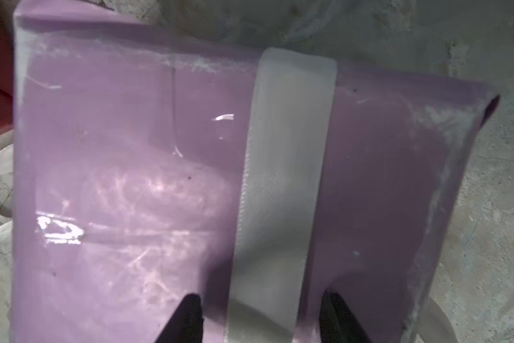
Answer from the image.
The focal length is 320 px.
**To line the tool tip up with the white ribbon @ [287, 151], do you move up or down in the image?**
It has to go up to point at the white ribbon @ [287, 151].

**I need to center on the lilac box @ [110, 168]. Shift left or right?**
The lilac box @ [110, 168]? left.

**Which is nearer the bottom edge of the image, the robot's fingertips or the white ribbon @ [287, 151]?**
The robot's fingertips are closer to the bottom edge than the white ribbon @ [287, 151].

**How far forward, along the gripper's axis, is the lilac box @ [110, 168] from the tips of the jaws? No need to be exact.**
The lilac box @ [110, 168] is 0.02 m ahead.

